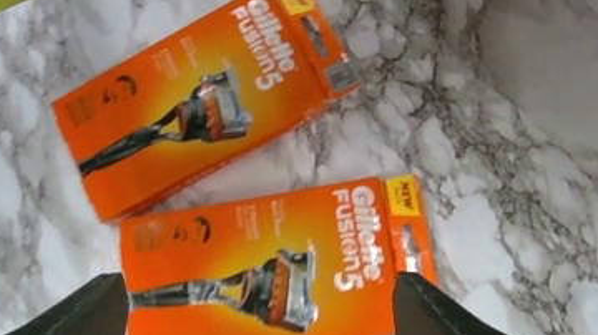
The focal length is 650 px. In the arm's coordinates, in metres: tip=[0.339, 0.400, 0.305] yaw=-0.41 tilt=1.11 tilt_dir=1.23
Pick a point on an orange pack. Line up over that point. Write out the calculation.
Orange pack: at (293, 269)
Where the gripper would land: (342, 333)
Error right in the picture ≈ -0.030 m
Error up in the picture ≈ 0.041 m
Picture right, in the arm's axes = (cos(yaw), sin(yaw)) = (cos(-0.41), sin(-0.41)) = (0.917, -0.399)
Picture up, in the arm's axes = (-sin(yaw), cos(yaw)) = (0.399, 0.917)
Move = error right × picture right + error up × picture up = -0.030 × (0.917, -0.399) + 0.041 × (0.399, 0.917) = (-0.011, 0.050) m
New position = tip + move = (0.339, 0.400) + (-0.011, 0.050) = (0.328, 0.450) m
Distance to move = √((-0.011)² + 0.050²) = 0.051 m
Lined up before the move (within 0.02 m)? 0.051 ≥ 0.02, so no
